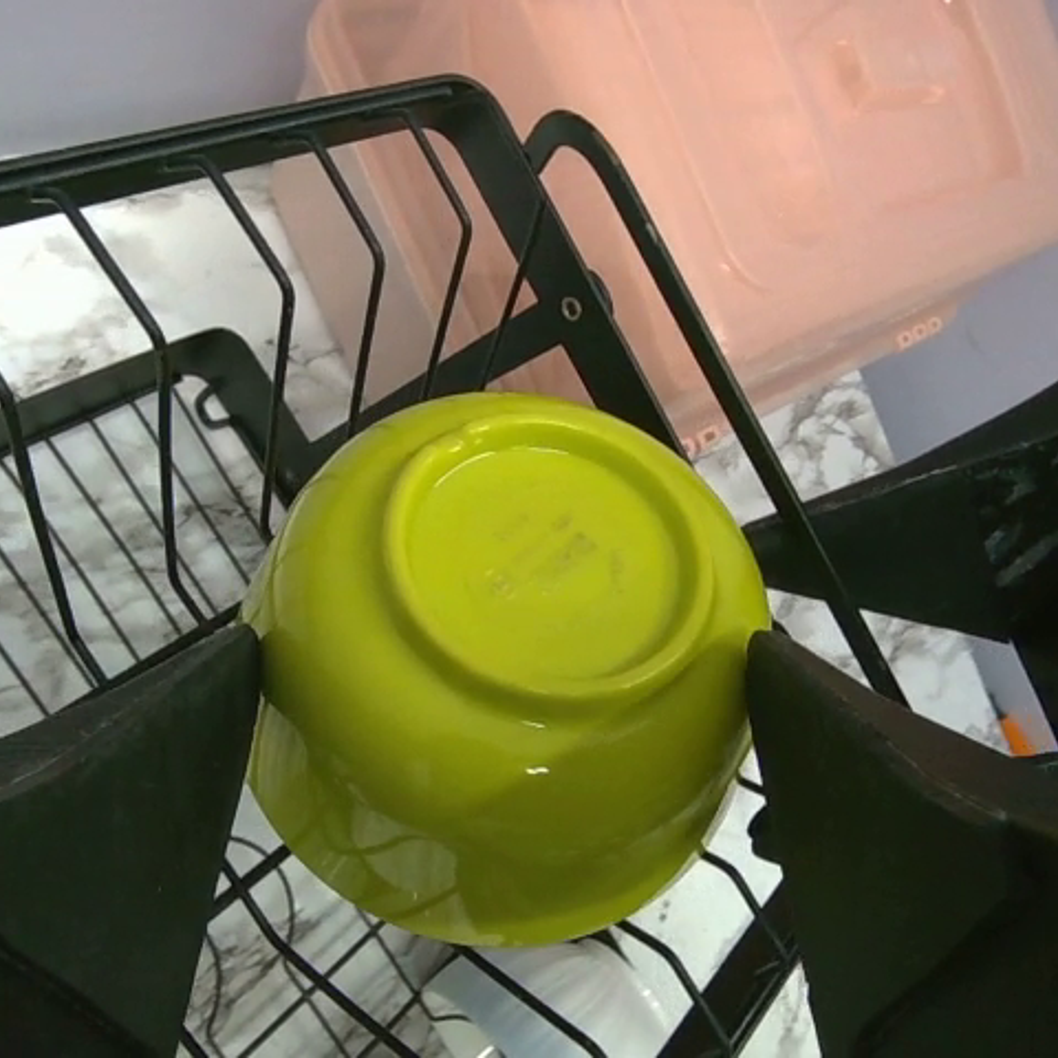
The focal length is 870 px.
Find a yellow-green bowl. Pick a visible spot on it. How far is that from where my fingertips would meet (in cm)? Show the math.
Where the fingertips would meet: pixel (501, 649), depth ≈ 14.9 cm
Yellow-green bowl: pixel (505, 607), depth ≈ 13.5 cm
Ahead = object depth - fingertip depth = 13.5 - 14.9 = -1.4 cm
Right of the fingertips ≈ 0.1 cm
Down from the fingertips ≈ -0.8 cm
Distance = sqrt(ahead^2 + right^2 + down^2) = sqrt((-1.4)^2 + 0.1^2 + (-0.8)^2) = 1.6 cm
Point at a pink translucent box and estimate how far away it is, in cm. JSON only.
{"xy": [838, 159], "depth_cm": 33.7}
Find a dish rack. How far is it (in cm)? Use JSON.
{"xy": [188, 424], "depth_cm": 38.1}
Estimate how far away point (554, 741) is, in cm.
12.7
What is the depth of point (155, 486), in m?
0.368
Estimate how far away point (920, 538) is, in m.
0.186
